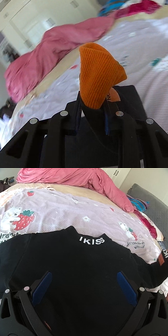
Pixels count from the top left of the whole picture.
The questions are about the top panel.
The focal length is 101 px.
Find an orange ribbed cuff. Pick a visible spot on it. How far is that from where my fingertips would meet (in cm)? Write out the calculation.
Where the fingertips would meet: pixel (92, 97), depth ≈ 12.9 cm
Orange ribbed cuff: pixel (100, 76), depth ≈ 9.4 cm
Ahead = object depth − fingertip depth = 9.4 − 12.9 = -3.5 cm
Right of the fingertips ≈ 0.7 cm
Down from the fingertips ≈ -3.0 cm
Total distance = √(ahead² + right² + down²) = √((-3.5)² + 0.7² + (-3.0)²) = 4.7 cm
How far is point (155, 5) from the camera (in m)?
0.518
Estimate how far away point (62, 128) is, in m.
0.062
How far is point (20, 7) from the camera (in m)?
1.734
